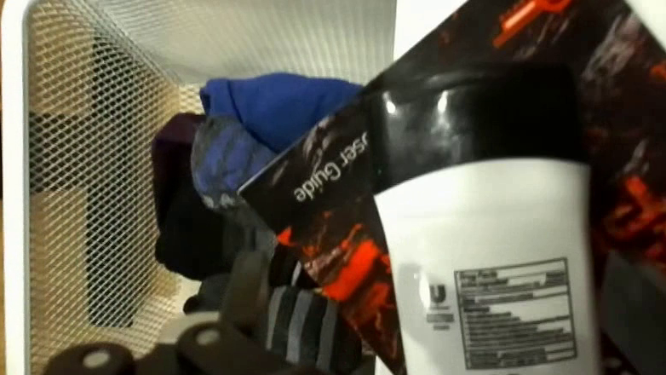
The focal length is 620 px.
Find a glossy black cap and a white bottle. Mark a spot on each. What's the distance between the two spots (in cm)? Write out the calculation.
Glossy black cap: at (475, 113), depth ≈ 19.0 cm
White bottle: at (479, 169), depth ≈ 19.1 cm
Offset in the image plane ≈ 1.7 cm
Depth offset = 19.1 - 19.0 = 0.1 cm
Total distance = sqrt(offset in the image plane^2 + depth offset^2) = sqrt(1.7^2 + 0.1^2) = 1.7 cm
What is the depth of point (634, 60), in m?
0.21
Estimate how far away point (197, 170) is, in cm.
34.5
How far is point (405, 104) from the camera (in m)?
0.20
